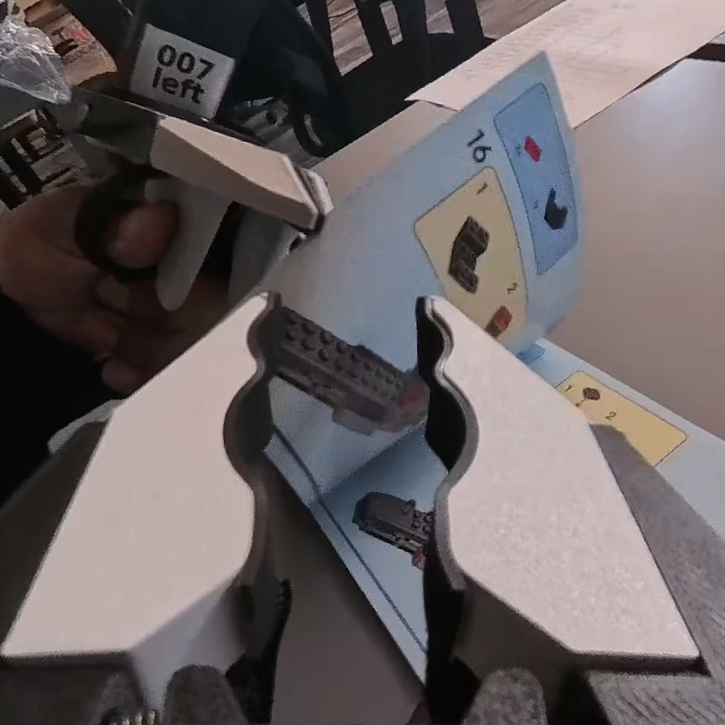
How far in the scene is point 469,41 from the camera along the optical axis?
4.972 ft

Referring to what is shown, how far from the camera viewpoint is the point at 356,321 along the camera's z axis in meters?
0.171

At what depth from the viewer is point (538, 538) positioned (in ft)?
0.253

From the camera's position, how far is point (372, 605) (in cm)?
21.1

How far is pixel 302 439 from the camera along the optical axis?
0.202 metres

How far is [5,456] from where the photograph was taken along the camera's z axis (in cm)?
30.5

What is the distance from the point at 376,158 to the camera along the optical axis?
48.0 centimetres
